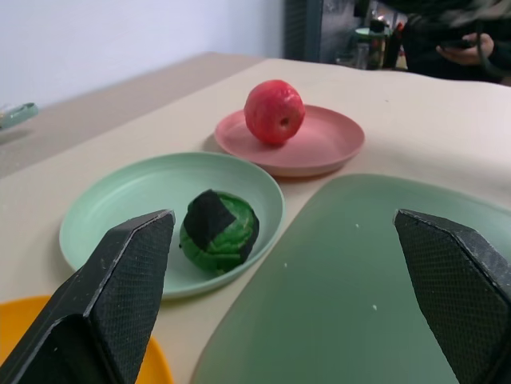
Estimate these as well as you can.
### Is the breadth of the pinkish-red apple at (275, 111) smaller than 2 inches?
no

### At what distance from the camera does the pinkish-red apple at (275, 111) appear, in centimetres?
Looks like 37.2 centimetres.

